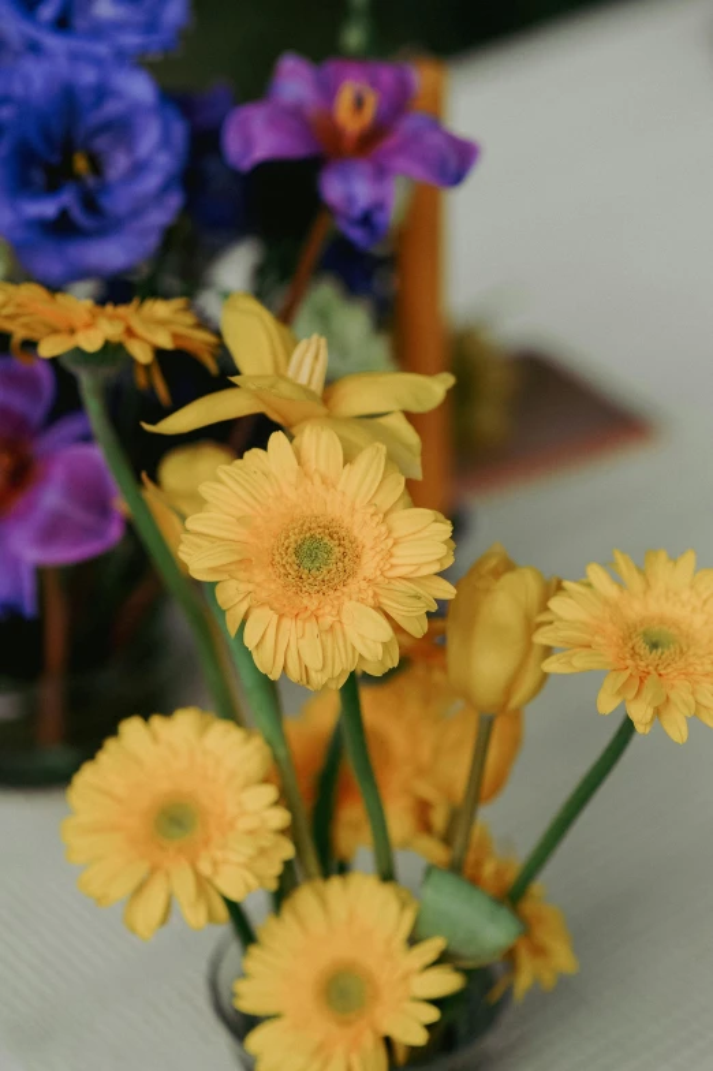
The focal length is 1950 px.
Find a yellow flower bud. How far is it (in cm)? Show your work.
Location: (497, 633)
Edges: (491, 713), (503, 548)
Span in the image = √((503 - 491)² + (713 - 548)²) = 165 px
Actual span ≈ 5.1 cm
Distance from the camera = focal length · actual span / span in the image = 1950 · 5.1 / 165 = 60.3 cm
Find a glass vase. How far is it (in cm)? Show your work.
Location: (454, 1034)
Edges: (211, 996), (489, 1029)
Span in the image = √((489 - 211)² + (1029 - 996)²) = 280 px
Actual span ≈ 9.6 cm
Distance from the camera = focal length · actual span / span in the image = 1950 · 9.6 / 280 = 66.9 cm
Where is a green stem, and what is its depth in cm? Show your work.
Location: (155, 538)
Edges: (75, 366), (234, 716)
Span in the image = √((234 - 75)² + (716 - 366)²) = 384 px
Actual span ≈ 12.5 cm
Distance from the camera = focal length · actual span / span in the image = 1950 · 12.5 / 384 = 63.5 cm
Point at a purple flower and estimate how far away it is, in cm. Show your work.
Location: (348, 135)
Edges: (236, 108), (466, 171)
Span in the image = √((466 - 236)² + (171 - 108)²) = 238 px
Actual span ≈ 9.6 cm
Distance from the camera = focal length · actual span / span in the image = 1950 · 9.6 / 238 = 78.7 cm
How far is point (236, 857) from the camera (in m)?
0.58
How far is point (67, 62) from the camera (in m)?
0.76
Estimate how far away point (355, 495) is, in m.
0.55
